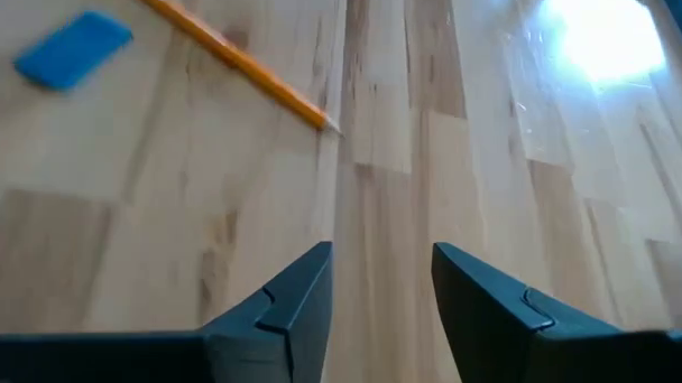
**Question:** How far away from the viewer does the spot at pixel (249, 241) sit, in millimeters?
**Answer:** 156 mm

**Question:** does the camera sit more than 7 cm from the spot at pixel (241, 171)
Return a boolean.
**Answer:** true

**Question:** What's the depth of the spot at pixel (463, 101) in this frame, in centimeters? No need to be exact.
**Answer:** 24 cm

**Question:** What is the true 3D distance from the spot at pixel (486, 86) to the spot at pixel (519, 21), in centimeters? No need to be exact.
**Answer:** 10 cm

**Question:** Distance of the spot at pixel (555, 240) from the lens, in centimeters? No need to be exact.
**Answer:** 21 cm

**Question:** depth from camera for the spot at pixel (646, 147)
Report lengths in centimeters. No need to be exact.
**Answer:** 29 cm

